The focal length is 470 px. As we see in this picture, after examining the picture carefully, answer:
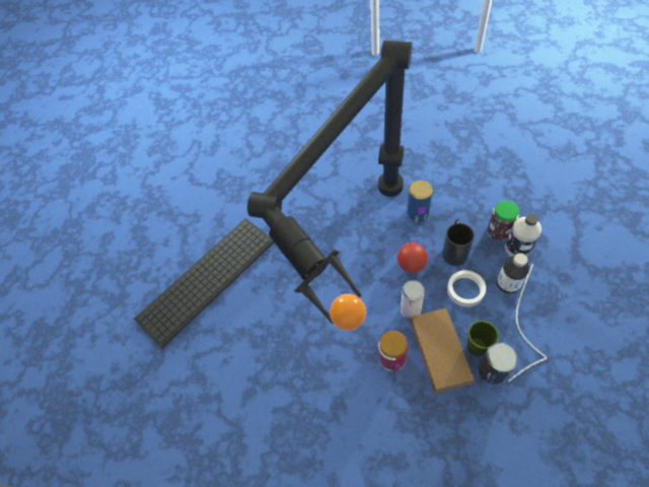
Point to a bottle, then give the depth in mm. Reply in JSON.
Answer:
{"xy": [513, 274], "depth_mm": 1174}

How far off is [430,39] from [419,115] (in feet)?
1.344

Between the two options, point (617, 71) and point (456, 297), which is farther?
point (617, 71)

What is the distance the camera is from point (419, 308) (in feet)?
3.920

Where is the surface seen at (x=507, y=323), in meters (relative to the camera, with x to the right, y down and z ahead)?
(0.472, 0.205, 1.215)

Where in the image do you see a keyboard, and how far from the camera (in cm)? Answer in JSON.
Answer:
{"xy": [203, 282], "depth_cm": 135.2}

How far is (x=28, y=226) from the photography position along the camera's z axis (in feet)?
5.086

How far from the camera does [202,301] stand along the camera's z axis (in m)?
1.324

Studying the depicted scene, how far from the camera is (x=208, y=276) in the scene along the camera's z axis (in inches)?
53.58

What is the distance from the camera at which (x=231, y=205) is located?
1.507 metres

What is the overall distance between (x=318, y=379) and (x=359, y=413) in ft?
0.425

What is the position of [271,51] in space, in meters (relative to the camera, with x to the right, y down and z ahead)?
(-0.213, -0.769, 1.886)

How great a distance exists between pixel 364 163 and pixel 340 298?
2.291 feet

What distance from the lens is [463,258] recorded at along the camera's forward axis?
50.50 inches

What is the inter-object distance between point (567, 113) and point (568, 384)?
907mm

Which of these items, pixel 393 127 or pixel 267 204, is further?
pixel 393 127

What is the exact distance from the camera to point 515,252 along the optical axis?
1284 millimetres

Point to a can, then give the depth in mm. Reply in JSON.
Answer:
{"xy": [419, 200], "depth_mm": 1305}

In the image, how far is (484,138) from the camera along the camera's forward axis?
1.538 metres

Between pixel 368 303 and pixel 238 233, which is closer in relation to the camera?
pixel 368 303
